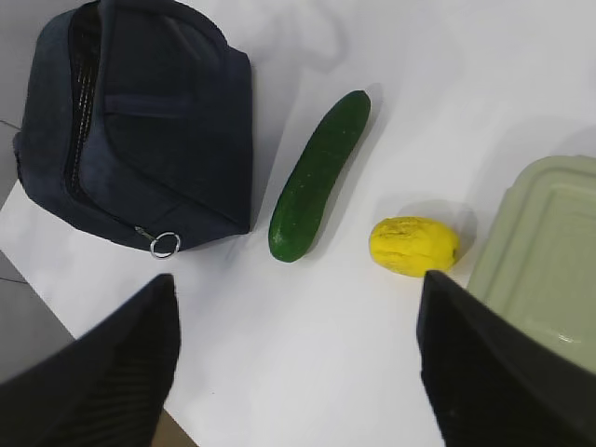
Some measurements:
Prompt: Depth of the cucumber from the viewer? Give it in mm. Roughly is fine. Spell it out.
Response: four hundred thirteen millimetres

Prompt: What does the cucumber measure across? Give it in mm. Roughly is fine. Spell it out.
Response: thirty-nine millimetres

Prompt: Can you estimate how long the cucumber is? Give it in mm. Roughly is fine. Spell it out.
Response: one hundred seventy-three millimetres

